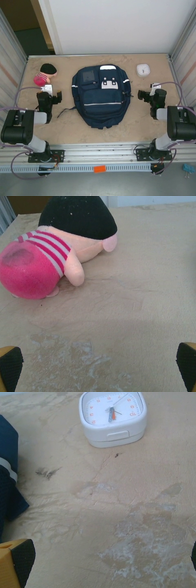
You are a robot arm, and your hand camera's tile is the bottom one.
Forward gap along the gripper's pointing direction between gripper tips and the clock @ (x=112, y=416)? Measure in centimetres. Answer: ~17.2 cm
